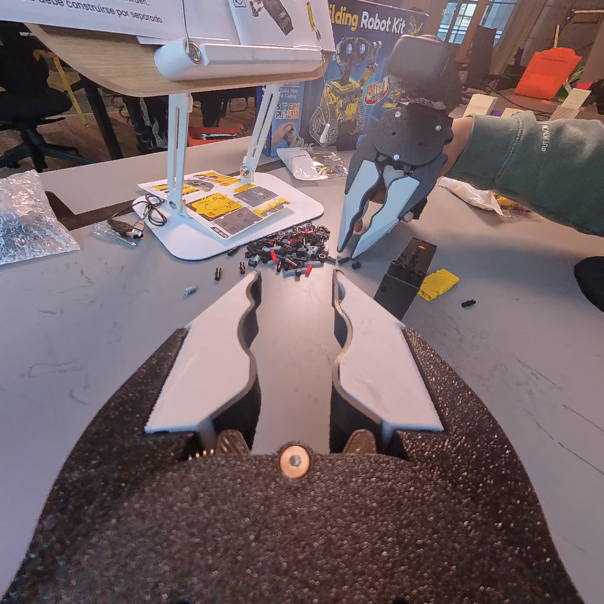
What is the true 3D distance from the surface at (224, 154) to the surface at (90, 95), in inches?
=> 61.6 inches
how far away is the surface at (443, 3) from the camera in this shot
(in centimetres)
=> 390.5 centimetres
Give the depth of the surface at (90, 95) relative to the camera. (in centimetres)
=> 137.3 centimetres
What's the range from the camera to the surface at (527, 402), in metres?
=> 0.200 metres
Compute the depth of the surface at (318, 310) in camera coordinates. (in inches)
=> 9.6 inches
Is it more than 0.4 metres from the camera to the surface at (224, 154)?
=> yes
